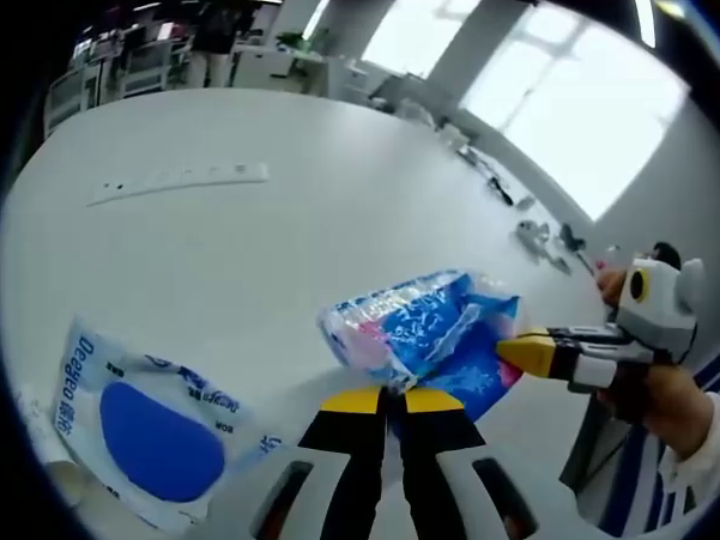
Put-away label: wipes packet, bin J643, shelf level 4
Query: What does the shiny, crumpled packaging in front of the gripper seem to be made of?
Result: Thin plastic film
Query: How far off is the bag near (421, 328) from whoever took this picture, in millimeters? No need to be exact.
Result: ~140 millimetres
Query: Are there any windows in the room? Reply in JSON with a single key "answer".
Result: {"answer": "yes"}
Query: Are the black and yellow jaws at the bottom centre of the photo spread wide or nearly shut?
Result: Nearly shut
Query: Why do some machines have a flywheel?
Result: A flywheel stores rotational energy and helps keep the machine's speed steady.
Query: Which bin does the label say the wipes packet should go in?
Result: Bin J643
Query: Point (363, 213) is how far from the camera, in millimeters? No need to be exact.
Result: ~374 millimetres
